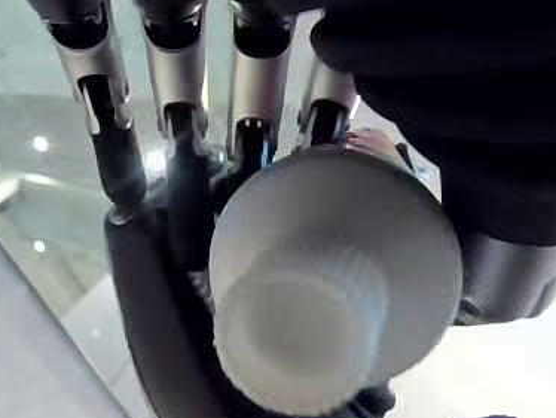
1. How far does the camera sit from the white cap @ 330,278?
2.8 inches
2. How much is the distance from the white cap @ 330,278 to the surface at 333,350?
0.4 inches
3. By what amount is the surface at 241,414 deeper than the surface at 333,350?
1.3 inches
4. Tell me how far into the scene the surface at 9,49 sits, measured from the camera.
15.8 inches
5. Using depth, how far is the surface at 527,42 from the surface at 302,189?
1.4 inches
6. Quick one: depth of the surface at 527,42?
2.3 inches
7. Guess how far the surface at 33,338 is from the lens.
17.8 inches
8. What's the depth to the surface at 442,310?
3.1 inches
